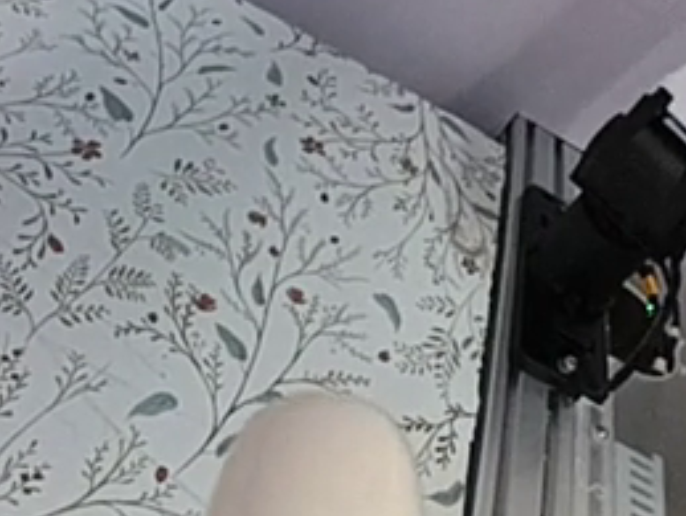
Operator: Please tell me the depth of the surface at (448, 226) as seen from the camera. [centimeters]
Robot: About 60.2 centimeters.
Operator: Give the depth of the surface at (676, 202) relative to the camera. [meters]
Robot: About 0.495 meters.
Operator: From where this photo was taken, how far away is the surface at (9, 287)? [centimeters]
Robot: About 39.4 centimeters.
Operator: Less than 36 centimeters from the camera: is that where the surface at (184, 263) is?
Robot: No.
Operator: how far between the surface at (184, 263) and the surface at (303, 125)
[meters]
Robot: About 0.179 meters.
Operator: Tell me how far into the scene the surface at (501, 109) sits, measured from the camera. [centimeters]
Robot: About 75.6 centimeters.
